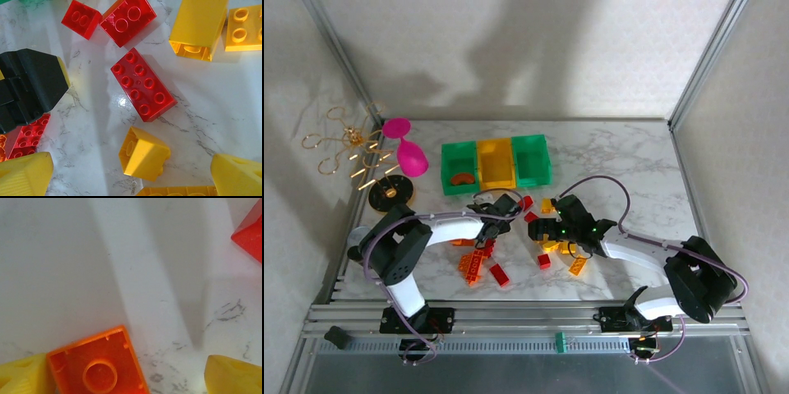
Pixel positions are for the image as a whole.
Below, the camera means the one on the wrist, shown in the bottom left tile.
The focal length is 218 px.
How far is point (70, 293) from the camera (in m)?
0.095
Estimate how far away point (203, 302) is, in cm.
9.7
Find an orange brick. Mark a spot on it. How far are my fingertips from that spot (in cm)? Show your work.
Where the fingertips would meet: at (130, 365), depth: about 9.5 cm
Orange brick: at (101, 378), depth: about 8.5 cm
Forward = object depth - fingertip depth = 8.5 - 9.5 = -1.0 cm
Right of the fingertips: about -1.2 cm
Down from the fingertips: about 0.2 cm
Distance = sqrt(forward^2 + right^2 + down^2) = sqrt((-1.0)^2 + (-1.2)^2 + 0.2^2) = 1.6 cm
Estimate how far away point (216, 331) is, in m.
0.097
